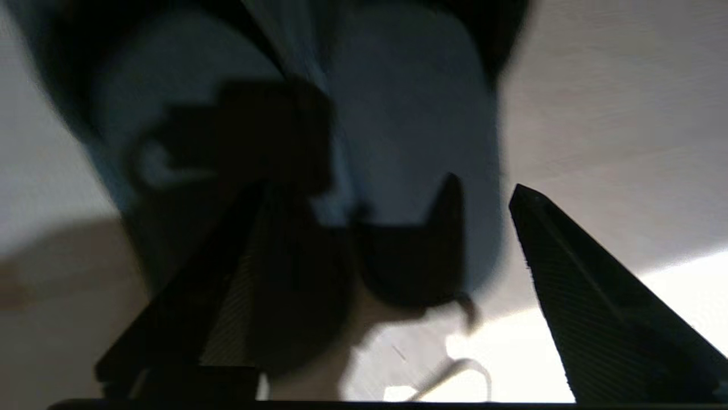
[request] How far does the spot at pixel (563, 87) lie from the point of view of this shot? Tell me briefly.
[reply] Depth: 20.1 cm.
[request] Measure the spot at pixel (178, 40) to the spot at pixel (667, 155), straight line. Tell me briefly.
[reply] About 27.2 cm, straight-line.
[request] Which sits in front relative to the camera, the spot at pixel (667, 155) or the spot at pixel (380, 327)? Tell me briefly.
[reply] Should be the spot at pixel (380, 327).
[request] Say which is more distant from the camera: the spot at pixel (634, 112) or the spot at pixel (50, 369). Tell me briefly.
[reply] The spot at pixel (634, 112) is more distant.
